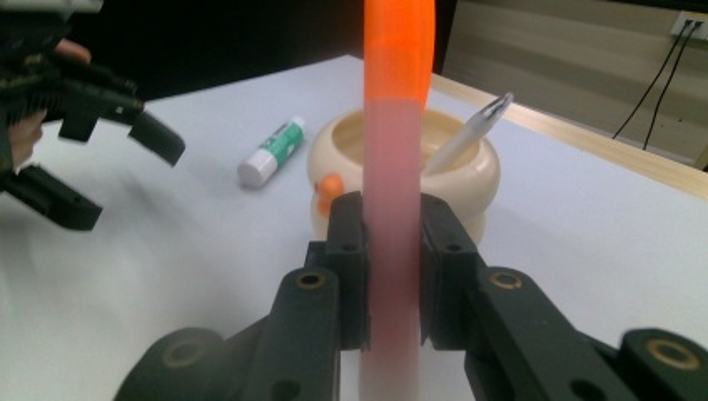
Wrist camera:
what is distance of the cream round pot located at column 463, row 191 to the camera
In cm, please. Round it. Approx. 16 cm.
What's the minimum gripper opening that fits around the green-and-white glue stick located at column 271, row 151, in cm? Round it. Approx. 3 cm.
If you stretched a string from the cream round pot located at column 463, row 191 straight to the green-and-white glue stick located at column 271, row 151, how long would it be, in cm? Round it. Approx. 20 cm.
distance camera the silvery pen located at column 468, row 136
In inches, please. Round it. Approx. 7 in.
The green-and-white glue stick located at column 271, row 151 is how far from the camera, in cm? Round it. Approx. 32 cm.
